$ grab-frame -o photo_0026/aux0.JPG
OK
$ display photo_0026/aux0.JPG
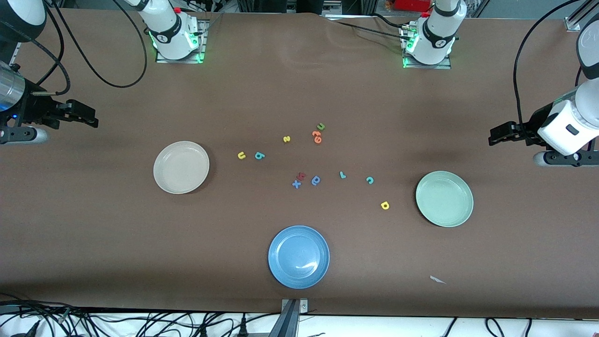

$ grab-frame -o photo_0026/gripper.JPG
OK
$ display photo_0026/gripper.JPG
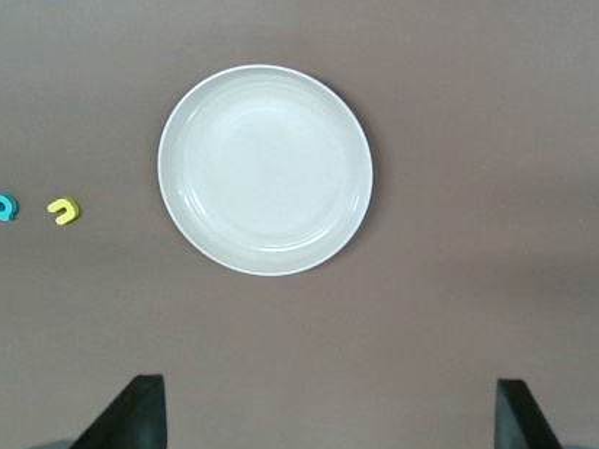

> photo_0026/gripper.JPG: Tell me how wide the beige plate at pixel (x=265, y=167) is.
Something like 20.0 centimeters.
